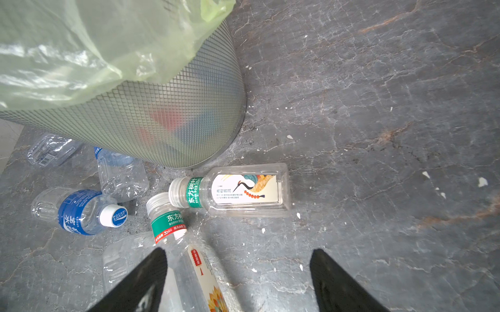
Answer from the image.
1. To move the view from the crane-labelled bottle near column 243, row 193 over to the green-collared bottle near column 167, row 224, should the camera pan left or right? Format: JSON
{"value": "left"}
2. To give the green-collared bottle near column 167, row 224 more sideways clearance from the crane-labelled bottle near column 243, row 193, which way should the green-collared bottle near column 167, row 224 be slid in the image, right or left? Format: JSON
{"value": "left"}
